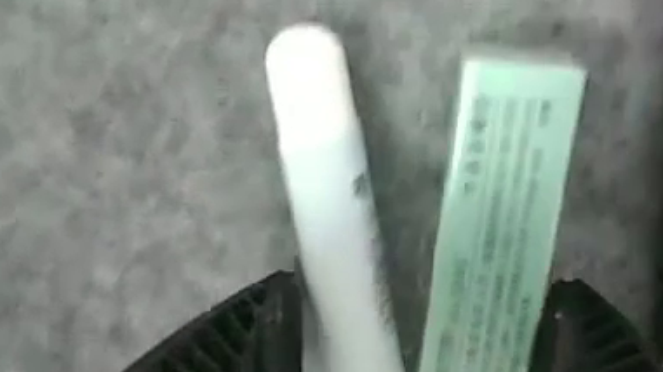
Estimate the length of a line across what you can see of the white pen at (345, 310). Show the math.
Physical span ≈ 1.0 cm
Edges: (319, 315), (386, 303)
Span in pixels = sqrt((386 - 319)^2 + (315 - 303)^2) = 68 px
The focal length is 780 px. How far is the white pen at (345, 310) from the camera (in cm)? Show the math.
Depth = focal length * physical span / span in pixels = 780 * 1.0 / 68 = 11.5 cm
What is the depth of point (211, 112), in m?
0.12
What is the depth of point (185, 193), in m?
0.12
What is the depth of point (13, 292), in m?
0.12
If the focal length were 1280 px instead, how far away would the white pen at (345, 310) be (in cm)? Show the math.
Depth = focal length * physical span / span in pixels = 1280 * 1.0 / 68 = 18.8 cm
